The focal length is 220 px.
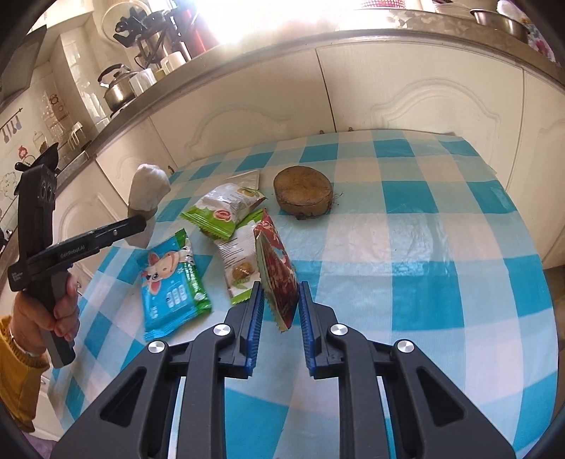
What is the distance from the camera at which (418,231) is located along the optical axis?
0.164 metres

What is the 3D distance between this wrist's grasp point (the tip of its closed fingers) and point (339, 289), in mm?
46

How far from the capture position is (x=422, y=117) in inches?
10.80

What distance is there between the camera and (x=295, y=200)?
0.213 m

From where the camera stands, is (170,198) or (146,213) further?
(170,198)

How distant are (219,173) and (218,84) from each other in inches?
6.87

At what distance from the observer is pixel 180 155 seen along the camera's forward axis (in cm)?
47.1

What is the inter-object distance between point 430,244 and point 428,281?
0.036 meters

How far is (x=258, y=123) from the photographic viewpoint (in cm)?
37.1

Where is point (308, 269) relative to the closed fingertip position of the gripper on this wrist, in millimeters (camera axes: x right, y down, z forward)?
(19, -8, 43)

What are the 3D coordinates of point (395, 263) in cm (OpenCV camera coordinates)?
(8.6, 2.2, 15.2)

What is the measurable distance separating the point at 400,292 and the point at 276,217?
14.4 cm

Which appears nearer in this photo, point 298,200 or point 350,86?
point 298,200

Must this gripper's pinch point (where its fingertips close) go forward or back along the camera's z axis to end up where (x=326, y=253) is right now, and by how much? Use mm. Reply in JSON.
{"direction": "forward", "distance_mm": 50}

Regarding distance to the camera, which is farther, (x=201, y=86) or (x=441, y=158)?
(x=201, y=86)

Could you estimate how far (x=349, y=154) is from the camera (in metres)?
0.284

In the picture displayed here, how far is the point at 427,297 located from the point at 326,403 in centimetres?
9.8

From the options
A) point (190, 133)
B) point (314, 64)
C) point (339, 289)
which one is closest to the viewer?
point (339, 289)

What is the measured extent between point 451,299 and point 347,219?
11.9 centimetres

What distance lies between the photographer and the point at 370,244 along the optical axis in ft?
0.564

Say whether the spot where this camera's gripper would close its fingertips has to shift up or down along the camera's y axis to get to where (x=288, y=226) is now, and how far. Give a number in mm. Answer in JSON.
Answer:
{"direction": "up", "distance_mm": 44}

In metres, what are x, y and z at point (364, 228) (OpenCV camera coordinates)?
(0.072, -0.005, 0.186)

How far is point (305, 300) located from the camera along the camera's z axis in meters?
0.097

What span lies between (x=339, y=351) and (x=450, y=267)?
128 millimetres

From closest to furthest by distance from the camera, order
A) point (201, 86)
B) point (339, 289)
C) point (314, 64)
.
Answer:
point (339, 289), point (314, 64), point (201, 86)

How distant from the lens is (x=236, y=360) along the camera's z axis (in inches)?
2.47

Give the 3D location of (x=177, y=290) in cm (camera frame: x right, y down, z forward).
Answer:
(-9.8, 5.1, 17.7)
